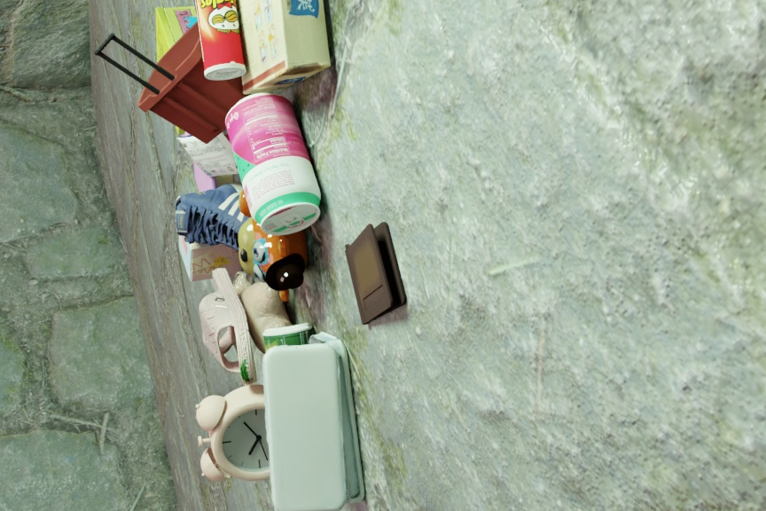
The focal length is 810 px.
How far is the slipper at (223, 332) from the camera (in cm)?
119.6
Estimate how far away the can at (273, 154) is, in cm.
100.3
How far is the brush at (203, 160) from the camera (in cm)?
147.8
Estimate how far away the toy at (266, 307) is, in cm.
124.8
